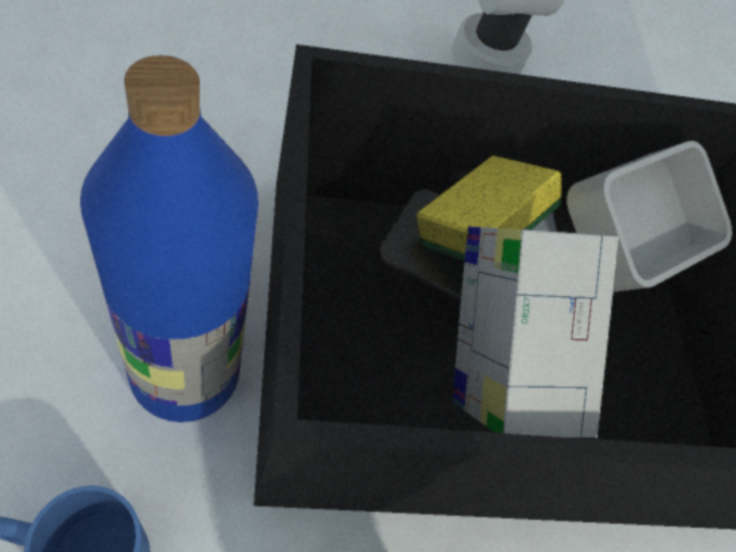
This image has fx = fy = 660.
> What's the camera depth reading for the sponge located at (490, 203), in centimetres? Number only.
49.1
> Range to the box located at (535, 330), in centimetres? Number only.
39.3
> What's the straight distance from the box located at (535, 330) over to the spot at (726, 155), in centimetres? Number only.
32.5
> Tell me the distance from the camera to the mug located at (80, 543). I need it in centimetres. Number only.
44.5
